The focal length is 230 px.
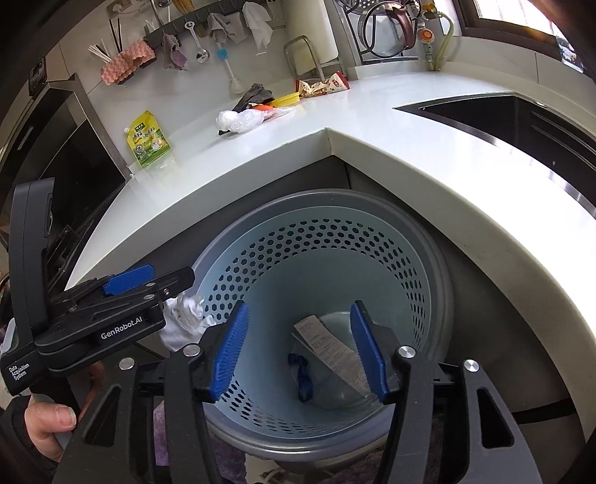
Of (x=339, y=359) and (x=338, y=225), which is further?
(x=339, y=359)

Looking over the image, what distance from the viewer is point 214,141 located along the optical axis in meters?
0.377

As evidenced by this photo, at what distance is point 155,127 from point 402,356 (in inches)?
33.45

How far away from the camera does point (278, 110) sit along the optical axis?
33.8cm

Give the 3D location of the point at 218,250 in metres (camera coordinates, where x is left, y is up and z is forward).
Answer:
(0.099, 0.004, 0.267)

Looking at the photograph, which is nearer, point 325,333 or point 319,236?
point 319,236

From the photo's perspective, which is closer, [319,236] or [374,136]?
[374,136]

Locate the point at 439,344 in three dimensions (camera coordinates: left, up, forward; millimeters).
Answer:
(-91, -59, 120)

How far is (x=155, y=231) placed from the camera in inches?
9.35

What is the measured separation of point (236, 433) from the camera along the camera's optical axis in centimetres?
12.0

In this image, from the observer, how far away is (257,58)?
0.545m

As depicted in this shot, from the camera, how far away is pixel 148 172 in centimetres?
48.1

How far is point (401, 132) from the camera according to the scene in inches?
6.85

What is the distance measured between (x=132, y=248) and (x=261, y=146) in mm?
209

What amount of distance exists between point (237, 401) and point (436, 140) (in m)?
0.310

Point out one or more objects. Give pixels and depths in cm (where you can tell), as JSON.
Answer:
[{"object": "snack wrapper", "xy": [322, 86], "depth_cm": 38.8}, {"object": "round grey-blue perforated trash bin", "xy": [335, 238], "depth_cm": 29.6}, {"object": "clear plastic bag", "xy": [241, 118]}, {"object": "sink", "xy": [521, 122]}, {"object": "blue scrap", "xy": [302, 379], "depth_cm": 34.7}, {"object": "crumpled white paper", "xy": [183, 317]}]

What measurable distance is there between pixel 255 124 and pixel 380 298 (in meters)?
0.333

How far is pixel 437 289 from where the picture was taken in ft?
0.466
